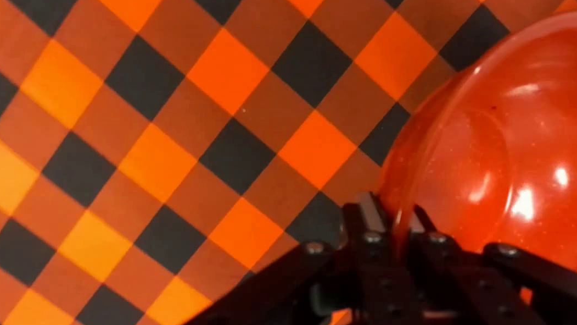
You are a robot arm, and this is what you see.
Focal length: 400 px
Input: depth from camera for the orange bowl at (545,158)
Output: around 7.8 inches
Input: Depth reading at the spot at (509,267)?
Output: around 4.4 inches
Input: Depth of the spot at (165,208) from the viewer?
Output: around 11.6 inches
